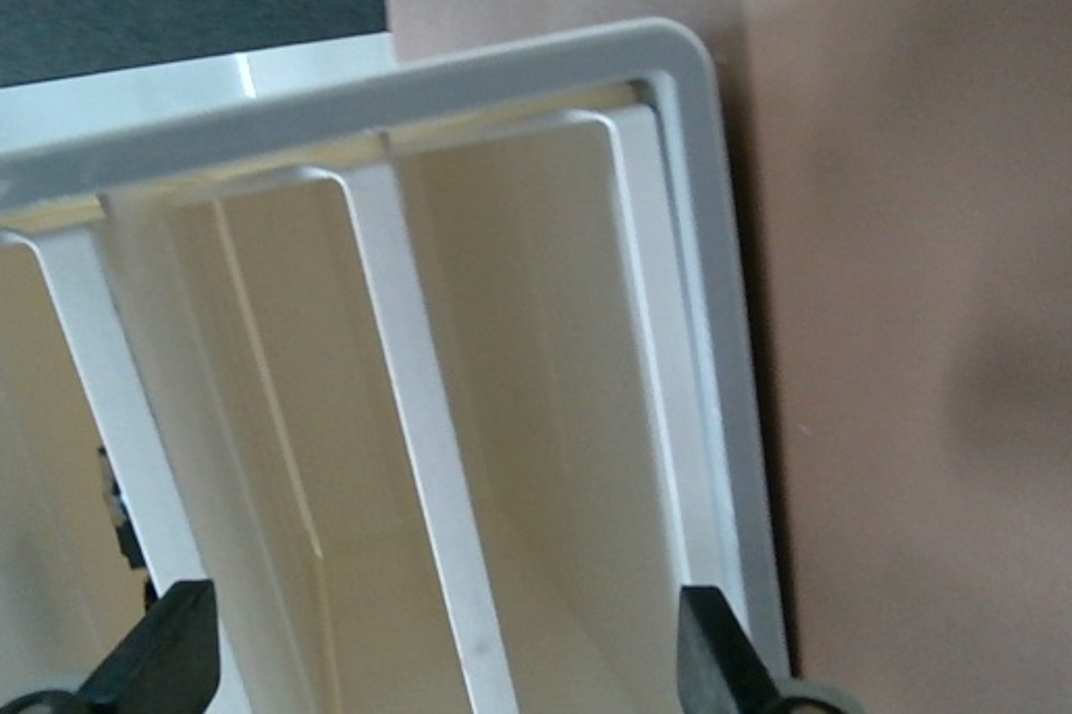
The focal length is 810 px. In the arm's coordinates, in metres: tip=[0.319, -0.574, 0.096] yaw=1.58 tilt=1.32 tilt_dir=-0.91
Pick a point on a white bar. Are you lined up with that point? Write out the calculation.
White bar: at (372, 191)
Going straight down, the gripper lands at: (862, 496)
Gap right in the image ~ -0.080 m
Gap up in the image ~ 0.056 m
Image right, in the arm's axes = (cos(yaw), sin(yaw)) = (cos(1.58), sin(1.58)) = (-0.009, 1.000)
Image up, in the arm's axes = (-sin(yaw), cos(yaw)) = (-1.000, -0.009)
Move = gap right * image right + gap up * image up = -0.080 * (-0.009, 1.000) + 0.056 * (-1.000, -0.009) = (-0.055, -0.081) m
Target = tip + move = (0.319, -0.574) + (-0.055, -0.081) = (0.264, -0.655) m
Length of the move = sqrt((-0.055)**2 + (-0.081)**2) = 0.098 m
Lined up (within 0.02 m)? 0.098 >= 0.02, so no
